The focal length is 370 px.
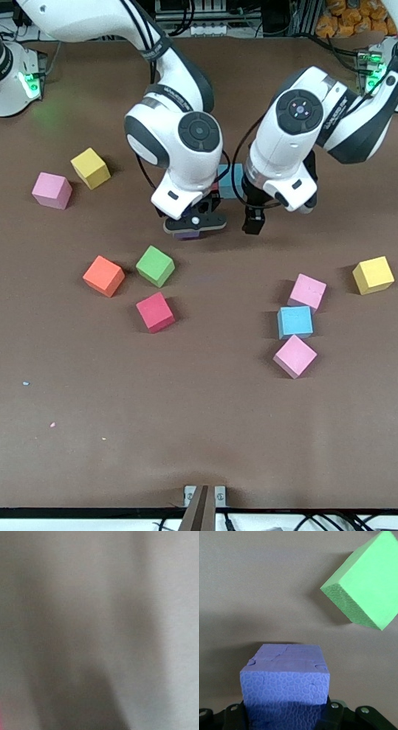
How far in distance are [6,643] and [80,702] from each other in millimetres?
72

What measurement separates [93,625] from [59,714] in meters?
0.081

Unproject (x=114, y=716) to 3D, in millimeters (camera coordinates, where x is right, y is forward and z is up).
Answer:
(12, 299, -66)

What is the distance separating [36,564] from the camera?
25.9 cm

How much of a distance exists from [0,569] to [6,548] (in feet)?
0.052

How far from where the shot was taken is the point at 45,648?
0.283 meters

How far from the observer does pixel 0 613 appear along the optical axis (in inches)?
10.87

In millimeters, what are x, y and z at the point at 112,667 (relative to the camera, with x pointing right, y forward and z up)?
(10, 283, -27)

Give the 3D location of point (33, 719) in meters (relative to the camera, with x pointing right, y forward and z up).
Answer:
(-0.052, 0.308, -0.070)

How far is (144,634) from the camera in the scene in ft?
0.888

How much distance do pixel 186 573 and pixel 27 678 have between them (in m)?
0.144

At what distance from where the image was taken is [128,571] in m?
0.254

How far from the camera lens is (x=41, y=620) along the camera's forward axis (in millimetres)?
275

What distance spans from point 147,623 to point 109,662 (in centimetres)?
4.2

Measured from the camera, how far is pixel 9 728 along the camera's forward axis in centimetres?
31.3

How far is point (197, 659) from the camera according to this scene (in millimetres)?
274

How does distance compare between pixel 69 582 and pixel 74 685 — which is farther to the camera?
pixel 74 685

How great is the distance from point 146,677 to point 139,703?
0.075 feet

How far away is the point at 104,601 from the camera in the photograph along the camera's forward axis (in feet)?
0.868
